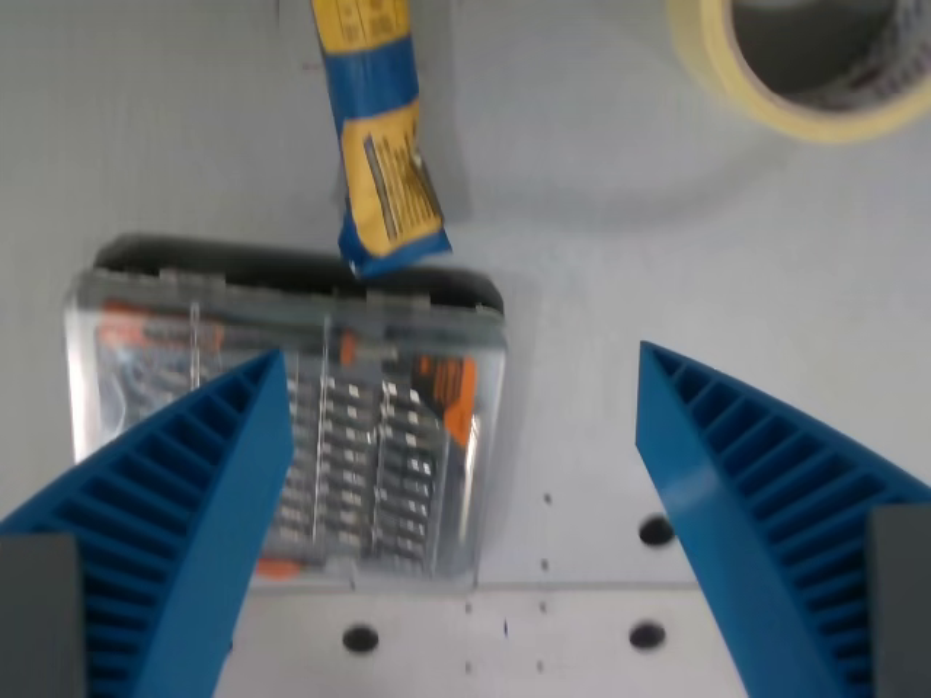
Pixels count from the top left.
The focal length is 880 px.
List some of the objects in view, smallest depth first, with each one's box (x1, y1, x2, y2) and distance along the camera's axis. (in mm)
- masking tape roll: [666, 0, 931, 144]; 297 mm
- blue and yellow packet: [311, 0, 451, 276]; 318 mm
- clear plastic toolbox: [65, 247, 505, 587]; 355 mm

